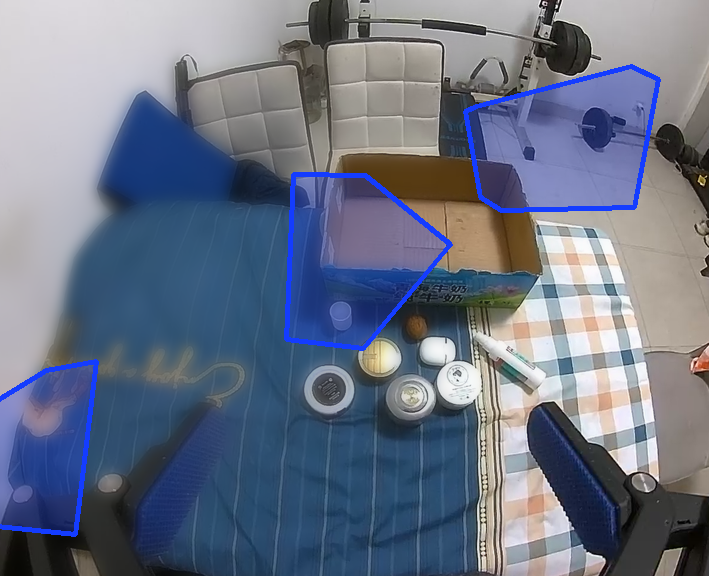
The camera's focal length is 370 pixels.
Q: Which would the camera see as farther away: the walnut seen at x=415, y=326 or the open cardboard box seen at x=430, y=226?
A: the open cardboard box
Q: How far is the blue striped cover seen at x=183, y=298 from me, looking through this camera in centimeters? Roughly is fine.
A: 60 centimetres
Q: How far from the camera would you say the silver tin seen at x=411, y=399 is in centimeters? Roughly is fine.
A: 47 centimetres
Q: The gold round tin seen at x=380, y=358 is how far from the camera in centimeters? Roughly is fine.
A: 52 centimetres
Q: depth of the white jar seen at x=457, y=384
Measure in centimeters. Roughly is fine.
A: 49 centimetres
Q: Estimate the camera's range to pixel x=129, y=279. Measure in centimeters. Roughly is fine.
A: 61 centimetres
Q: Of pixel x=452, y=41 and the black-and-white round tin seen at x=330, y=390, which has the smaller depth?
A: the black-and-white round tin seen at x=330, y=390
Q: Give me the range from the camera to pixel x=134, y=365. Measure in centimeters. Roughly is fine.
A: 54 centimetres
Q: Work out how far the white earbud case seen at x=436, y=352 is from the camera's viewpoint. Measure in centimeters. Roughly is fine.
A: 53 centimetres
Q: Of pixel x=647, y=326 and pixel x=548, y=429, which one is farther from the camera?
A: pixel x=647, y=326
